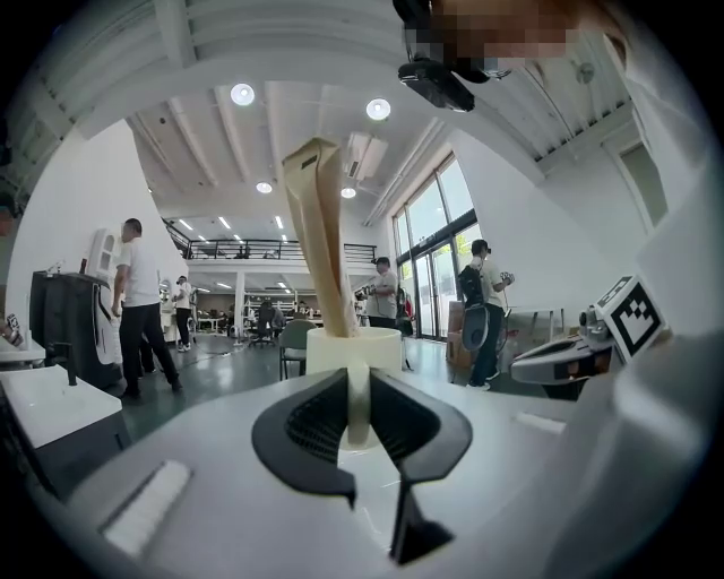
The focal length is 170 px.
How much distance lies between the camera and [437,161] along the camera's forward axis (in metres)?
3.716

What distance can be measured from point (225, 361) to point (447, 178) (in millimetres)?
6320

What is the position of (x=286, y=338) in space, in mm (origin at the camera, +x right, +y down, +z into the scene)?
(-631, 479, 1451)

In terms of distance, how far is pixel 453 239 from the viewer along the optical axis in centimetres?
361.0

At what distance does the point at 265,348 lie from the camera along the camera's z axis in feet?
12.184

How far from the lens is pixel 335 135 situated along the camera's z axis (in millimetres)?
4068

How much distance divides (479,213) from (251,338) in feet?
21.099

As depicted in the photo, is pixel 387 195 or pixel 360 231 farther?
pixel 360 231

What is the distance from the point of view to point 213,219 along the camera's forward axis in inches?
248.89

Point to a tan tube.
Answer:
(319, 227)

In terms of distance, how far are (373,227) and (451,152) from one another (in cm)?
450.1

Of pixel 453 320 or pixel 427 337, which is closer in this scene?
pixel 453 320

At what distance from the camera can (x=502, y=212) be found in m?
2.121

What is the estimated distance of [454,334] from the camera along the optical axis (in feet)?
7.755

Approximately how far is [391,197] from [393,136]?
2.023 metres

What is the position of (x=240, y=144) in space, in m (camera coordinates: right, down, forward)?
(-3.935, -4.825, 4.105)

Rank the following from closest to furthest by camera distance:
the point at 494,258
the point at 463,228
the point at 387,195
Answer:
the point at 494,258 < the point at 463,228 < the point at 387,195

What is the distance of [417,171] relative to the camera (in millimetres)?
4245

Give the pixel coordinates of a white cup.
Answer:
[353,350]
